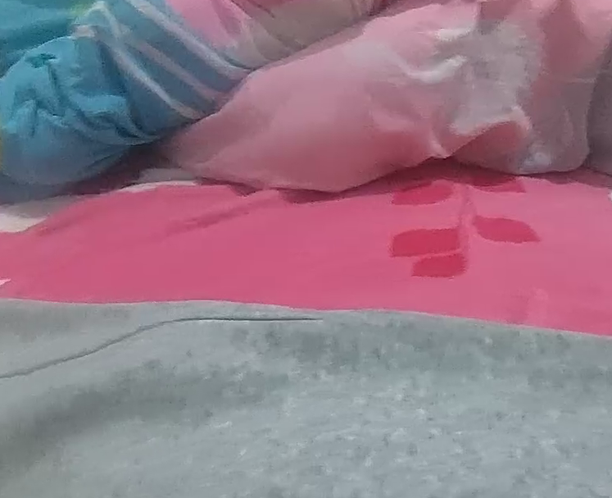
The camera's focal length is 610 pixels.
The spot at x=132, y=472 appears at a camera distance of 7.4 in.
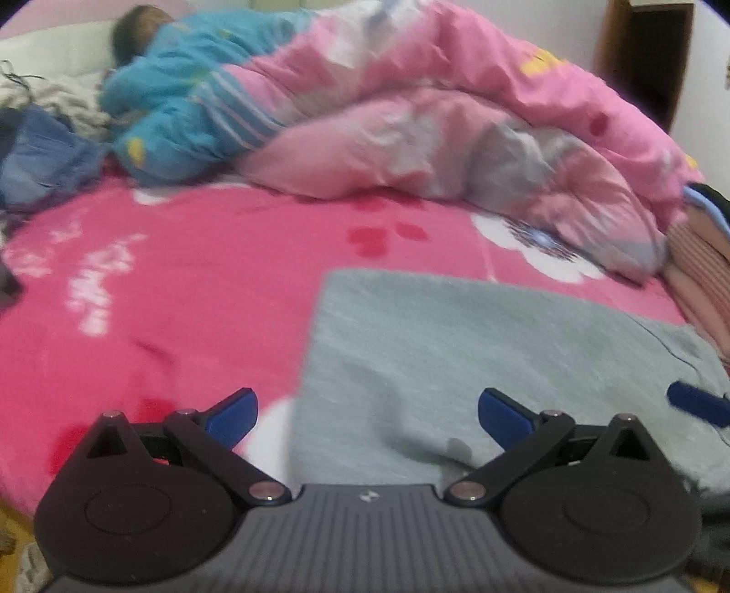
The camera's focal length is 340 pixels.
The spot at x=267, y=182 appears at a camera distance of 18.1 in.
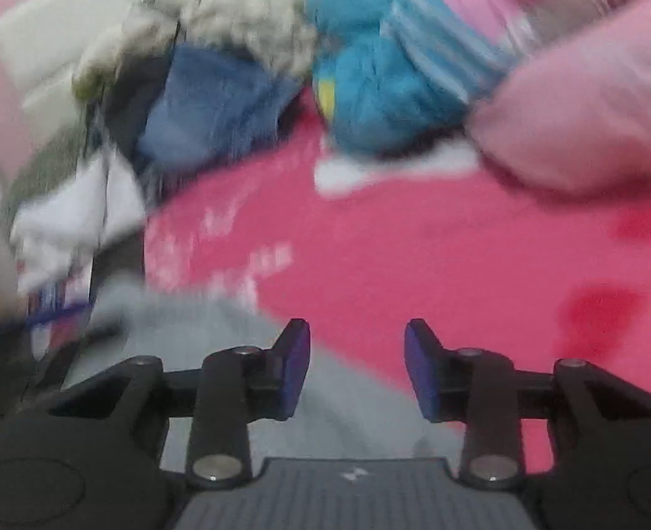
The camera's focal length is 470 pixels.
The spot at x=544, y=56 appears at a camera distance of 11.7 in.
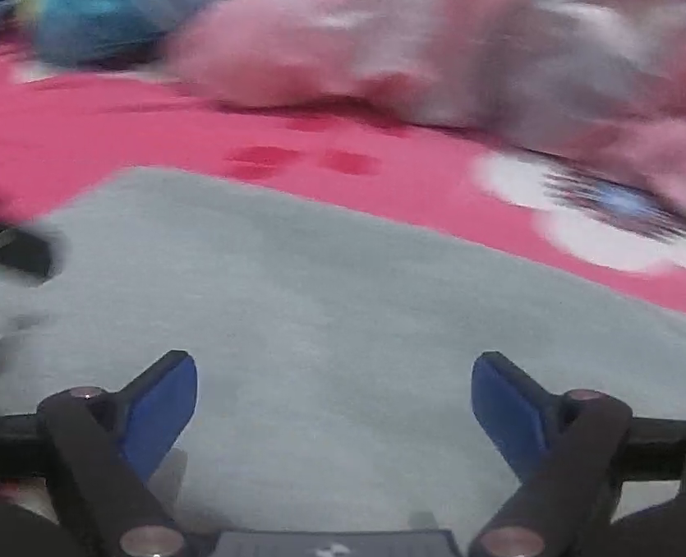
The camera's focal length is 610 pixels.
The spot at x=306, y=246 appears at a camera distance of 12.6 in.
